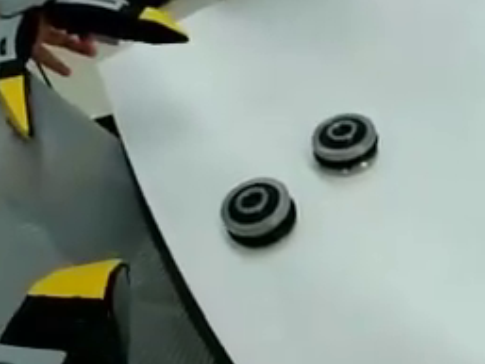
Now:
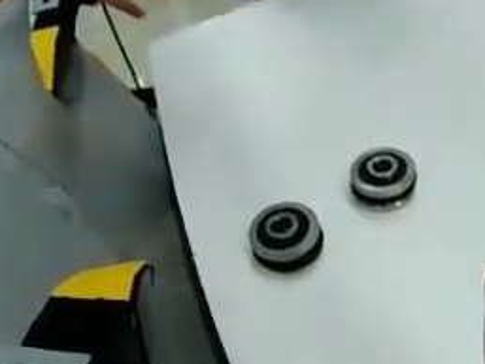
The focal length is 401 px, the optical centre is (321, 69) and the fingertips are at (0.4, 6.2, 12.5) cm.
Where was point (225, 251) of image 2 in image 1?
[199, 237]
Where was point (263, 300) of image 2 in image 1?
[243, 278]
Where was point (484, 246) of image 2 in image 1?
[457, 208]
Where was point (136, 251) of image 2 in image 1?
[110, 254]
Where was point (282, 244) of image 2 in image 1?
[254, 218]
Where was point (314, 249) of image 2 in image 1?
[287, 220]
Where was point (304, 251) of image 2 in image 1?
[277, 223]
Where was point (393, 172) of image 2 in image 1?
[353, 134]
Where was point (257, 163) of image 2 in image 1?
[219, 150]
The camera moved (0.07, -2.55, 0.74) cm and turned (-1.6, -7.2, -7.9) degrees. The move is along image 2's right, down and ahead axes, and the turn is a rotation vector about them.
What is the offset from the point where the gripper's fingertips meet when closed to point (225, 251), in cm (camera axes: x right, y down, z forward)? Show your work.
Same point in image 1: (199, 237)
Lens distortion: too large to triangulate
Depth by eye ≈ 22.5 cm
Right of the camera ≈ -5.9 cm
Down from the camera ≈ 11.3 cm
From the fingertips = (right, down, depth) − fingertips = (-5.9, 11.3, 22.5) − (0.4, 6.2, 12.5) = (-6.3, 5.1, 10.0) cm
Between the fingers? no
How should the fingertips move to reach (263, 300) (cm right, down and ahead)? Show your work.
Same point in image 1: (243, 278)
Lens distortion: too large to triangulate
Depth by eye ≈ 19.2 cm
Right of the camera ≈ -3.2 cm
Down from the camera ≈ 12.7 cm
From the fingertips = (right, down, depth) − fingertips = (-3.2, 12.7, 19.2) − (0.4, 6.2, 12.5) = (-3.6, 6.5, 6.7) cm
Between the fingers? no
